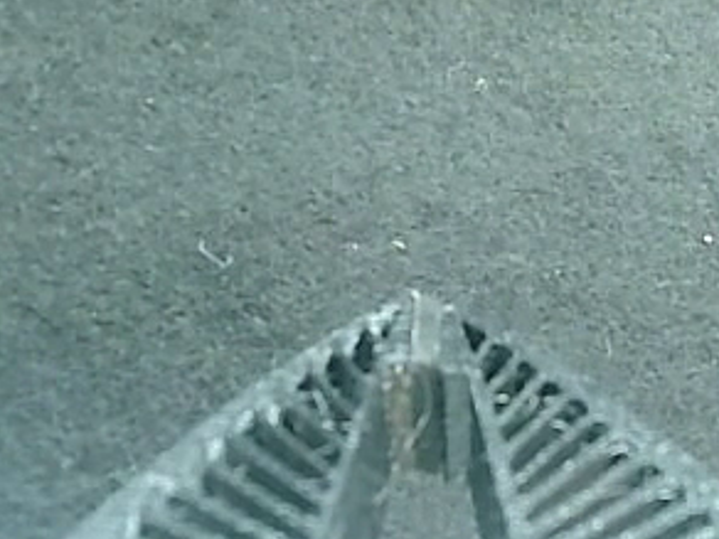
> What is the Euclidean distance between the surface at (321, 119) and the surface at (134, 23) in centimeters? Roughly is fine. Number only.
3
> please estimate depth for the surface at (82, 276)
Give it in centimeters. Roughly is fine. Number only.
15
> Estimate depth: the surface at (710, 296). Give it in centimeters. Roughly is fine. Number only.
16
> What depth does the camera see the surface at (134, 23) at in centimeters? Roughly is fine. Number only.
16
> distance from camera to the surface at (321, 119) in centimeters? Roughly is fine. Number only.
16
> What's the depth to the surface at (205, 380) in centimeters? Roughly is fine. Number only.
15
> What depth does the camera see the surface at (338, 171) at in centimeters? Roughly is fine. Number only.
16
